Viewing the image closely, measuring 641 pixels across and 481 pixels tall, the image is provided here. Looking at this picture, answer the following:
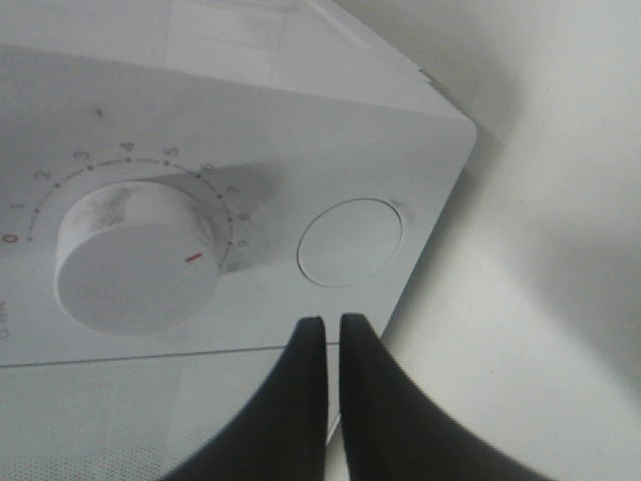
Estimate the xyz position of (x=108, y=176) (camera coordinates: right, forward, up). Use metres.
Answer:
(-0.051, 0.120, 0.011)

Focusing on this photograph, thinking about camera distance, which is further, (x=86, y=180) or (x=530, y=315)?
(x=530, y=315)

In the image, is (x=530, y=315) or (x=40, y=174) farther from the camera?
(x=530, y=315)

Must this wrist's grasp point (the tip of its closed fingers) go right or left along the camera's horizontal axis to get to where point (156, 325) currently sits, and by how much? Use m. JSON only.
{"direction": "left", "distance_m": 0.043}

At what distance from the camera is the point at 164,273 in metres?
0.121

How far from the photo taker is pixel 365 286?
0.176 m

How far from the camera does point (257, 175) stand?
0.134m

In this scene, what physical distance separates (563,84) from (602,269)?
0.056 metres

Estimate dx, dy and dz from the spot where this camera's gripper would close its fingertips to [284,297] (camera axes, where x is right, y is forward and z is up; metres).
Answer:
(-0.012, 0.045, 0.006)

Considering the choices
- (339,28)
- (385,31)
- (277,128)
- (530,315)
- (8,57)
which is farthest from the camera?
(385,31)

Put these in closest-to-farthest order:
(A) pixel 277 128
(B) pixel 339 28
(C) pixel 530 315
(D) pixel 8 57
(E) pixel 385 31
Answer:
(D) pixel 8 57 → (A) pixel 277 128 → (C) pixel 530 315 → (B) pixel 339 28 → (E) pixel 385 31

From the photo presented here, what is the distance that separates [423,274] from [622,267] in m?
0.085

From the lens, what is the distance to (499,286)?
16.9 cm

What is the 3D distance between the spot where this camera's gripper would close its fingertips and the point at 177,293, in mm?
39

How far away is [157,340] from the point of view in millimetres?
158

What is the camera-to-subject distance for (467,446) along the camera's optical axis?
67 millimetres

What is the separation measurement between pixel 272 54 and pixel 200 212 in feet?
0.172

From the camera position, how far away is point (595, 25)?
0.468ft

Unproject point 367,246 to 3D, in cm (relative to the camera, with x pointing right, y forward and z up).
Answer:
(1.5, 16.4, -0.8)

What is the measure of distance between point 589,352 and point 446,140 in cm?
7.1

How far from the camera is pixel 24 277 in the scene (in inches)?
5.09

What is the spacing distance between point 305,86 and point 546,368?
10.8 centimetres

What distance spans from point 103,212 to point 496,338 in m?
0.128

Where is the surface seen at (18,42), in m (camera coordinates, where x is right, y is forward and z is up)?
(-0.060, 0.100, 0.036)

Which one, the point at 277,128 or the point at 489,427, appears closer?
the point at 277,128

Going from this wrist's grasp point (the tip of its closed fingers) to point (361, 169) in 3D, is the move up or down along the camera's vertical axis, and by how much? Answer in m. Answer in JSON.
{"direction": "up", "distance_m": 0.046}

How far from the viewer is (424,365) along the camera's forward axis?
0.204m
